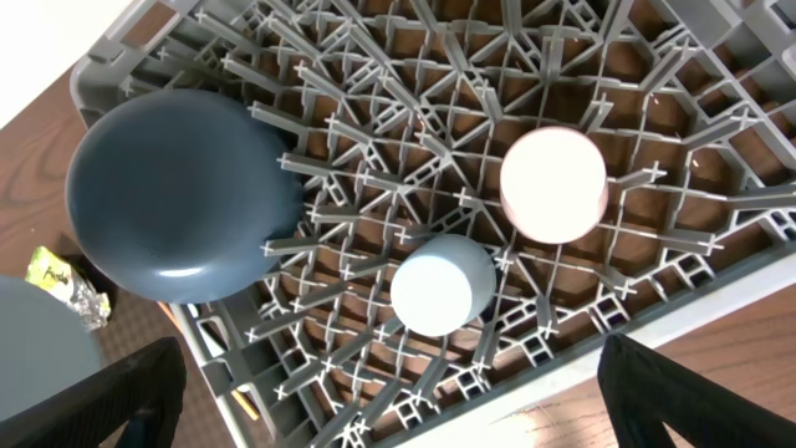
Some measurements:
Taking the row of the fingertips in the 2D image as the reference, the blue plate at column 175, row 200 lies above it.
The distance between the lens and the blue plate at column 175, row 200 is 32.9 cm.
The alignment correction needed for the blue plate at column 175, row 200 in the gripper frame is 18.0 cm to the left and 5.0 cm down.
